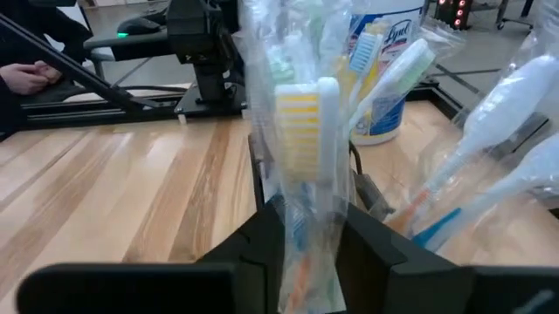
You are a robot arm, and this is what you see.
- fingertip-to-toothbrush at (534, 174) lateral offset (inches; count left as positive): -2.7
- TCP vertical move in camera frame for the toothbrush at (534, 174): up
